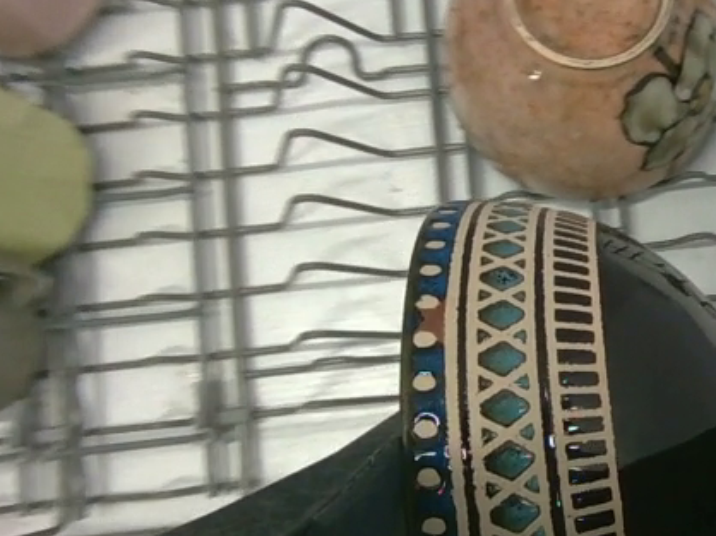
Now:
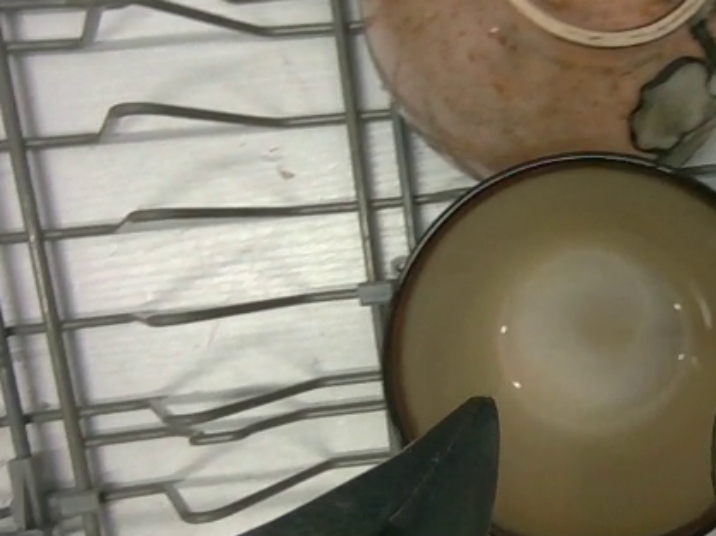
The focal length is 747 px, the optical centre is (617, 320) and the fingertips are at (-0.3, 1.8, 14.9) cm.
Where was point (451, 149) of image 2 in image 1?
[504, 158]
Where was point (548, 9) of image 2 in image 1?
[558, 50]
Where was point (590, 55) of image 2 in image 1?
[587, 75]
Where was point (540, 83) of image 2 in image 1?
[557, 99]
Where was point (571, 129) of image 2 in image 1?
[581, 129]
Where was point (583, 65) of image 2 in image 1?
[583, 83]
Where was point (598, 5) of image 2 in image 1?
[590, 45]
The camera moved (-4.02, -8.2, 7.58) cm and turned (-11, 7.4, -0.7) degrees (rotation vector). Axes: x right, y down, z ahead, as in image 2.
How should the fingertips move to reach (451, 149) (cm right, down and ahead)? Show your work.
Same point in image 1: (504, 158)
Lens distortion: small
Without the rotation = (504, 158) rotated by (11, -7.4, 0.7) degrees = (395, -11)
Parallax in y = -11 - 149 = -160 px
Pixels from centre = -11 - 320 = -331 px
Depth = (focal length * move down - pixels from centre * move ahead) / parallax = (747 * (-8.2) - (-331) * 7.58) / (-160) = (-6125.4 - (-2508.98)) / (-160) = -3616.42 / (-160) = 22.6 cm
Right of the camera = (x - centre x) * depth / focal length = (451 - 617) * 22.6 / 747 = -5.0 cm
Down from the camera = (y - centre y) * depth / focal length = (149 - 320) * 22.6 / 747 = -5.2 cm
From the fingertips = (right, down, depth) - fingertips = (-5.0, -5.2, 22.6) - (-0.3, 1.8, 14.9) = (-4.7, -7.0, 7.7) cm
Between the fingers? no
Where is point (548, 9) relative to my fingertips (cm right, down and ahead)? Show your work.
Same point in image 1: (558, 50)
Lens distortion: small
Without the rotation = (558, 50) rotated by (11, -7.4, 0.7) degrees = (453, -136)
Parallax in y = -136 - 9 = -145 px
Pixels from centre = -136 - 320 = -456 px
Depth = (focal length * move down - pixels from centre * move ahead) / parallax = (747 * (-8.2) - (-456) * 7.58) / (-145) = (-6125.4 - (-3456.48)) / (-145) = -2668.92 / (-145) = 18.4 cm
Right of the camera = (x - centre x) * depth / focal length = (548 - 617) * 18.4 / 747 = -1.7 cm
Down from the camera = (y - centre y) * depth / focal length = (9 - 320) * 18.4 / 747 = -7.7 cm
From the fingertips = (right, down, depth) - fingertips = (-1.7, -7.7, 18.4) - (-0.3, 1.8, 14.9) = (-1.4, -9.5, 3.5) cm
Between the fingers? no
